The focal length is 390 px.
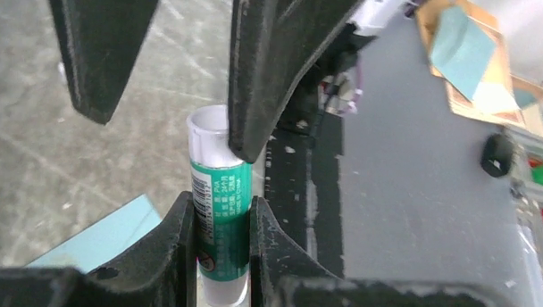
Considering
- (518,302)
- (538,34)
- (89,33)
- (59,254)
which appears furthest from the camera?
(538,34)

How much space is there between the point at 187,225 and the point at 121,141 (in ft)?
1.187

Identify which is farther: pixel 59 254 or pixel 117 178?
pixel 117 178

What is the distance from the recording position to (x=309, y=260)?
8.7 centimetres

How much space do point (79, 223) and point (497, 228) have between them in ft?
2.188

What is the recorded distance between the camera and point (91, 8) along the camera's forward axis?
0.103 m

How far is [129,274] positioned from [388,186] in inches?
22.32

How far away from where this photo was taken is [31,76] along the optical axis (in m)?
0.415

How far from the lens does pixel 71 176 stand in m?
0.397

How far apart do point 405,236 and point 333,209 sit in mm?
129

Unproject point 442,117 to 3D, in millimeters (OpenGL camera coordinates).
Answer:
(314, 67, -733)

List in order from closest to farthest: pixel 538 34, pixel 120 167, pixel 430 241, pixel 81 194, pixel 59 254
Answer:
pixel 59 254
pixel 81 194
pixel 120 167
pixel 430 241
pixel 538 34

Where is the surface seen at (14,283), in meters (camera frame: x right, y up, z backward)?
(-0.023, -0.012, -0.032)

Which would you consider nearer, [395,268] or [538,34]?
[395,268]

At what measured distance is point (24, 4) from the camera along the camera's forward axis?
441 millimetres

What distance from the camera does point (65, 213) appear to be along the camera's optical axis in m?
0.381

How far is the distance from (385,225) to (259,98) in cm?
51.9

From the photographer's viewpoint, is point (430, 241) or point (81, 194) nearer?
point (81, 194)

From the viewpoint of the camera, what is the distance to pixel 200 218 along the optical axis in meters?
0.120

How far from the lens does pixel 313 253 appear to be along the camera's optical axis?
19.51 inches

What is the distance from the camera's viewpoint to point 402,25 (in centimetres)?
78.5

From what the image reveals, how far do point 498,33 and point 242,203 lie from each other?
1.010 m

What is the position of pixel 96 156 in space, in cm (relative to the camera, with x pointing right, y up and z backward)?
(-19.5, -0.3, -41.6)
